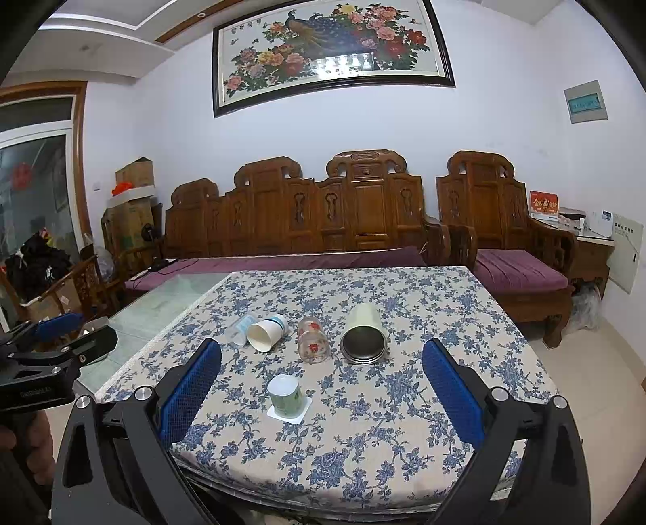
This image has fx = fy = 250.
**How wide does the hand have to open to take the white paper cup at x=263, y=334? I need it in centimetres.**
About 6.1 centimetres across.

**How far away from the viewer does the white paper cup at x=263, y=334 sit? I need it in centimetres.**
Around 52.4 centimetres.

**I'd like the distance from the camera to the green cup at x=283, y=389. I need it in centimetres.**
The camera is 34.9 centimetres from the green cup at x=283, y=389.

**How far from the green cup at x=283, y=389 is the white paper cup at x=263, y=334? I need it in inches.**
7.6 inches

